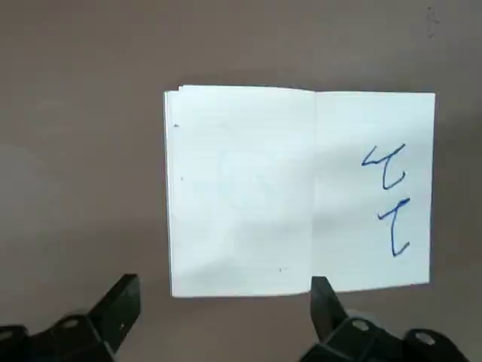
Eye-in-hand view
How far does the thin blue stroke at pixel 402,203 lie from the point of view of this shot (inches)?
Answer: ~12.4 in
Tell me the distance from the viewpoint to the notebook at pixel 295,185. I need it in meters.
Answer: ~0.302 m
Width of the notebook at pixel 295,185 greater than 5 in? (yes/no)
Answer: yes
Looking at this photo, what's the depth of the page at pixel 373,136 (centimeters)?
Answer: ~30.6 cm
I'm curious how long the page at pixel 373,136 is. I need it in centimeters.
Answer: ~21.1 cm
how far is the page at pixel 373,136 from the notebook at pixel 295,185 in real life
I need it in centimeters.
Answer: ~9.8 cm
